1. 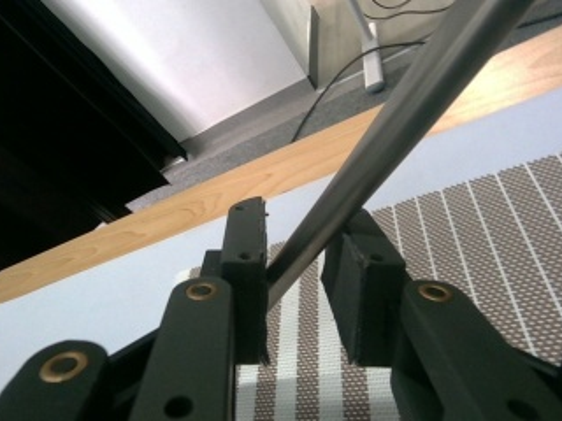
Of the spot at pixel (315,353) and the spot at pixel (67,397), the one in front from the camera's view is the spot at pixel (67,397).
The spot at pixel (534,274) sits 15.3 cm from the camera.
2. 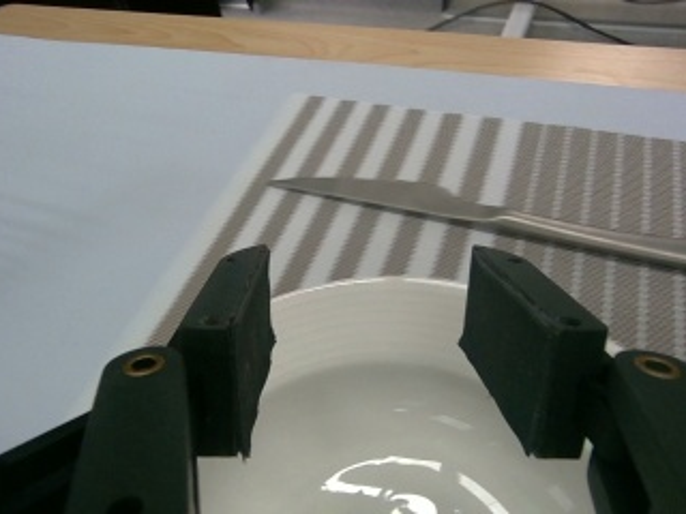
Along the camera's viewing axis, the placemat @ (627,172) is 23.8 cm out.
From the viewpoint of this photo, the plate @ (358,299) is 17.1 cm away.
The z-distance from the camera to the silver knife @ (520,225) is 22.3 cm.
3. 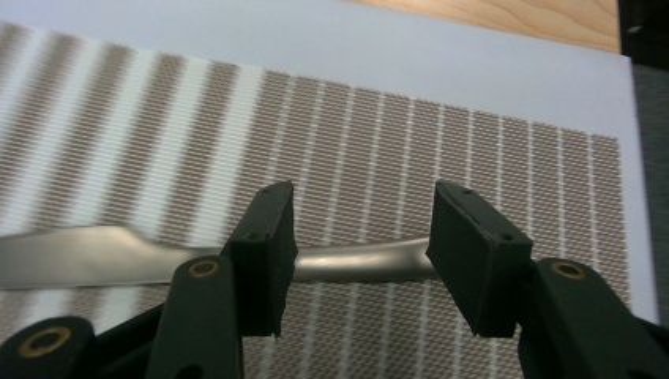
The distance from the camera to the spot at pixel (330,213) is 12.9 cm.
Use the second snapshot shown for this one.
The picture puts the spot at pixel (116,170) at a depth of 29.4 cm.
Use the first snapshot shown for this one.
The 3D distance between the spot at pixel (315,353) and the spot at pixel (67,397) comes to 14.6 cm.
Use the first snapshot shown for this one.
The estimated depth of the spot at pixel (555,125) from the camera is 19.0 cm.
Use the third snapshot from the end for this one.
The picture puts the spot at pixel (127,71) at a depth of 170.8 cm.
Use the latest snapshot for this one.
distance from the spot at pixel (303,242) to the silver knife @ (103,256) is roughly 6.9 cm
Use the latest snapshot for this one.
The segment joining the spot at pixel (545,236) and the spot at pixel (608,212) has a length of 3.0 cm.
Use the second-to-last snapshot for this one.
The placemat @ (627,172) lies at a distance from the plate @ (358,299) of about 16.3 cm.
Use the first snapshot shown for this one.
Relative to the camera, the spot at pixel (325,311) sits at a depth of 19.3 cm.
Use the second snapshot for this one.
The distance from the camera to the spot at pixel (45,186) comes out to 29.4 cm.
